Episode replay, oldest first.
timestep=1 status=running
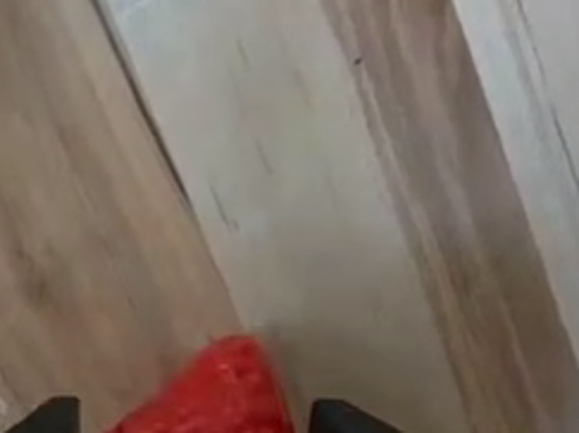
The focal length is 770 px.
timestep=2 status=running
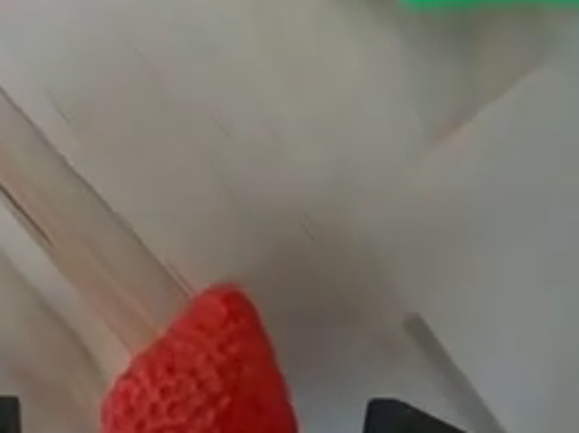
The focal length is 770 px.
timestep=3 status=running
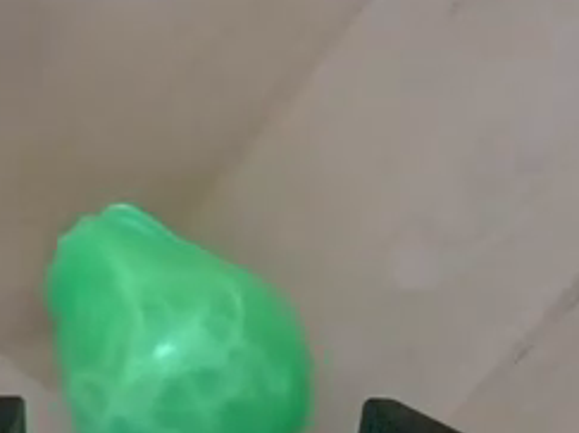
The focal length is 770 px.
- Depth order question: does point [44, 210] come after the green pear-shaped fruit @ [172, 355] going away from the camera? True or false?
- True.
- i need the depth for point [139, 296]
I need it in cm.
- 12.9 centimetres.
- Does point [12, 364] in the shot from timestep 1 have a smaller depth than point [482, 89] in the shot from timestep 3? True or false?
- True.
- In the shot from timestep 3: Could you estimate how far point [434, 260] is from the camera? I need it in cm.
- 19.8 centimetres.
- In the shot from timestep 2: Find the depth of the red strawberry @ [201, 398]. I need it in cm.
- 11.1 centimetres.
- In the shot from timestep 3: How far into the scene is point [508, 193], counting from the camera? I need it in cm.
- 20.1 centimetres.
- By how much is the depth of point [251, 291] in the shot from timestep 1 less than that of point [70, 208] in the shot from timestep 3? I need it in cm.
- 5.1 centimetres.
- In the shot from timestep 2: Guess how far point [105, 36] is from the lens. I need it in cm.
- 12.6 centimetres.
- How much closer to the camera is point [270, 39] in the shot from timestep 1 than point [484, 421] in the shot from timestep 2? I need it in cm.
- 3.6 centimetres.
